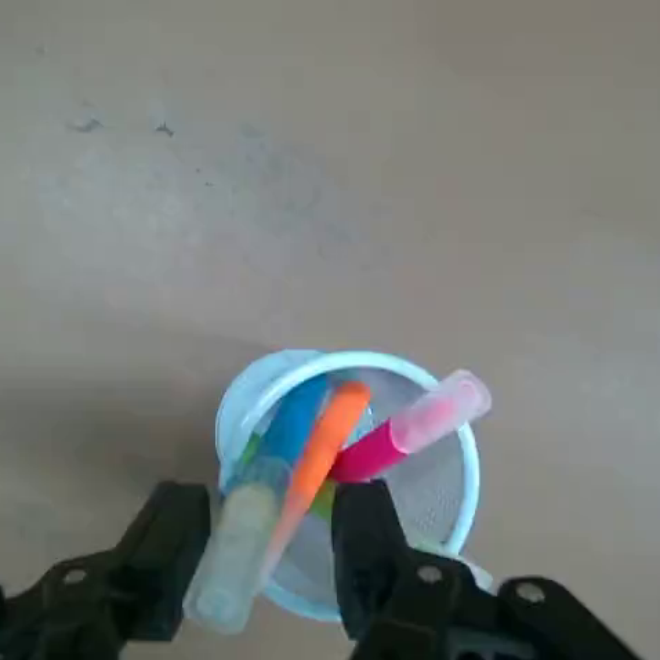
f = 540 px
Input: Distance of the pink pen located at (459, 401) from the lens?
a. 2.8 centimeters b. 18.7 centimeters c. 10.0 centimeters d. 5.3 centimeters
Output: b
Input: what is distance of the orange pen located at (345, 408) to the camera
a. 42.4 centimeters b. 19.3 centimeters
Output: b
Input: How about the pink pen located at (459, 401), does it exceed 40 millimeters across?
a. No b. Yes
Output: a
